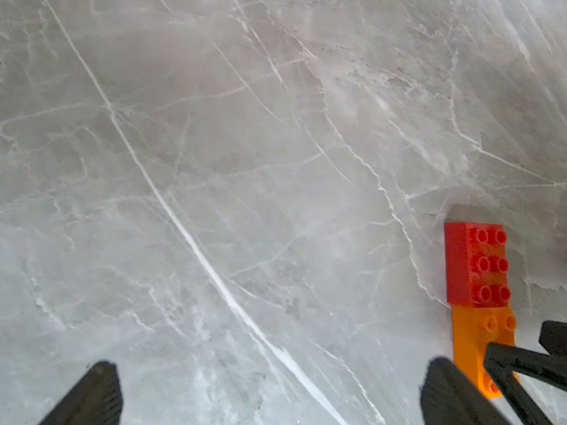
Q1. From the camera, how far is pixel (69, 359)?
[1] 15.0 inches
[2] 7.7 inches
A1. [2] 7.7 inches

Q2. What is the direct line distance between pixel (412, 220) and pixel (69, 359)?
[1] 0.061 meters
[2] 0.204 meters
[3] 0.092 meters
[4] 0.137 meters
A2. [2] 0.204 meters

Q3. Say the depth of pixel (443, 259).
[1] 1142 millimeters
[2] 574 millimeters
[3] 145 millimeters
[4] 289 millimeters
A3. [4] 289 millimeters

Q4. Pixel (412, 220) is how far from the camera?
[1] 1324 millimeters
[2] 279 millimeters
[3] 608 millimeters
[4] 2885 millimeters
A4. [2] 279 millimeters

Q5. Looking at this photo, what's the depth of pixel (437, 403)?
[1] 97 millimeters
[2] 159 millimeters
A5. [1] 97 millimeters

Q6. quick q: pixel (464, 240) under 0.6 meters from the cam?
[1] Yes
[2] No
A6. [1] Yes

